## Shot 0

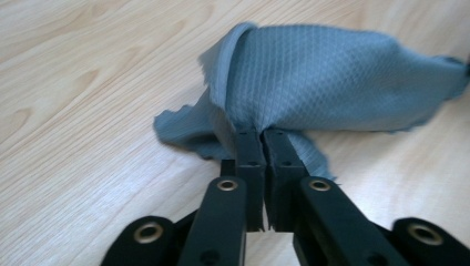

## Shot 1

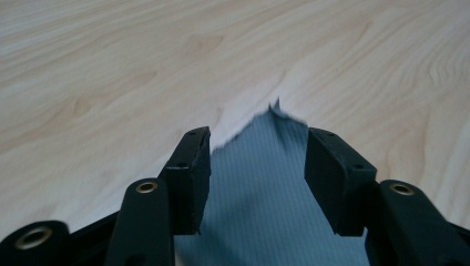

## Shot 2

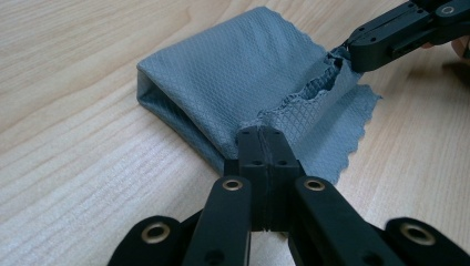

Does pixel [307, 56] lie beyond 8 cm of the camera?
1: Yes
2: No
1
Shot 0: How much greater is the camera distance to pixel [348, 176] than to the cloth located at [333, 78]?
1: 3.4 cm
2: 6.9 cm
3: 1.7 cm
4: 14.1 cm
1
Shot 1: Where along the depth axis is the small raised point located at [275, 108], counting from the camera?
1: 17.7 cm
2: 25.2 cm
1
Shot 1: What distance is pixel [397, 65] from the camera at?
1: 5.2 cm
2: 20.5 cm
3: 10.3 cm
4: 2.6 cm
2
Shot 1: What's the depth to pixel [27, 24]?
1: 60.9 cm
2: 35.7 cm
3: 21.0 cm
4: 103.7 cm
3
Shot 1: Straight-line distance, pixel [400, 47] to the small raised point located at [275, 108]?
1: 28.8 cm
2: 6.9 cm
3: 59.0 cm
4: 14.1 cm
4
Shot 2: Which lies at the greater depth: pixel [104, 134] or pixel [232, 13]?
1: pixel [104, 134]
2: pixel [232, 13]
2
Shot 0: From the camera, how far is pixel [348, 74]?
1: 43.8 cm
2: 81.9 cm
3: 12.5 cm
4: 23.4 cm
3
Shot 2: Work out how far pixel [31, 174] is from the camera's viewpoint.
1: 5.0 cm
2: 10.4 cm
2
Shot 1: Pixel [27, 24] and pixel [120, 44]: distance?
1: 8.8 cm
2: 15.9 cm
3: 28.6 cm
1
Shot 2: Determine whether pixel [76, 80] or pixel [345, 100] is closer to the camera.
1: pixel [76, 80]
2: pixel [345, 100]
1
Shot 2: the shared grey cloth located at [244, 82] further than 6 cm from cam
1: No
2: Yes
2
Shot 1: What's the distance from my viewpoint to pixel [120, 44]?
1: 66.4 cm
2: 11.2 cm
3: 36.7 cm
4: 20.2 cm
4
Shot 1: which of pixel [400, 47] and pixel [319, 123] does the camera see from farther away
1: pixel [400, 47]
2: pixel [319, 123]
1
